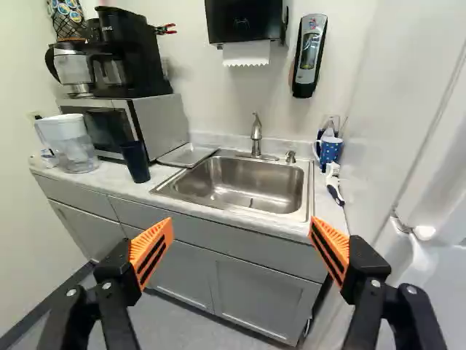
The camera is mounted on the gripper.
**how long is the pitcher @ (x=68, y=144)**
Around 26.0 centimetres

**In three-dimensional space, how far apart are the steel sink @ (x=306, y=192) and the dark blue cup @ (x=136, y=162)?**
Around 69.2 centimetres

